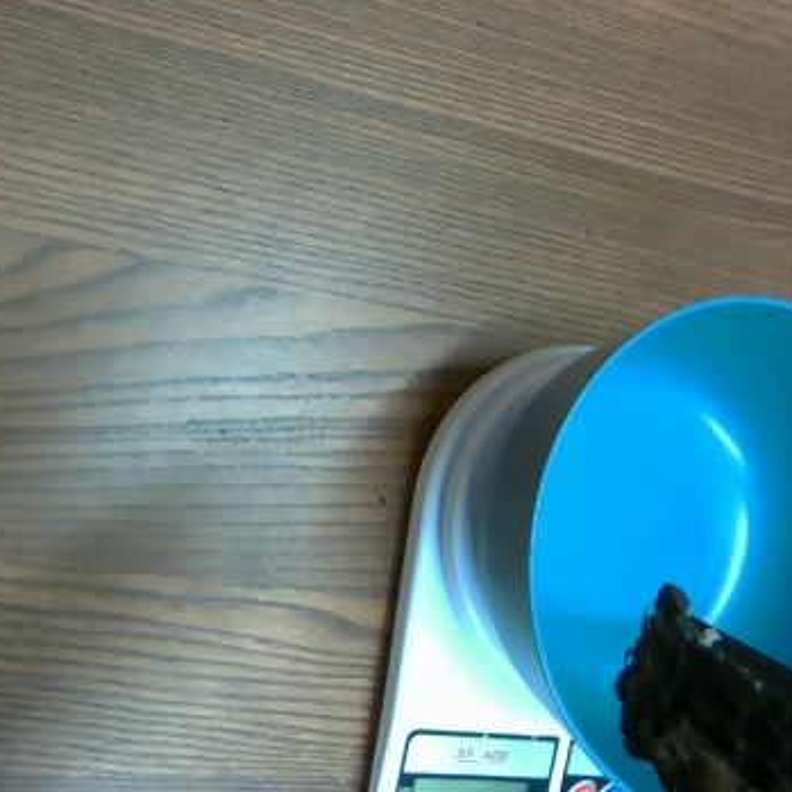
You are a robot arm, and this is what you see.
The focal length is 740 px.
Q: How far does the TCP still need to travel forward to reach the level of the blue bowl at (740, 486)? No need to be exact.
A: 7 inches
Q: What translation, sideways and vertical only, points the jaws at the scale at (473, 738)? No need to be exact.
A: 3 inches to the right / 7 inches down
Q: left or right of the gripper, the blue bowl at (740, 486)?
A: Right
Q: How far is the scale at (473, 738) beyond where the jaws currently end, along the gripper axis? No need to be exact.
A: 5 inches
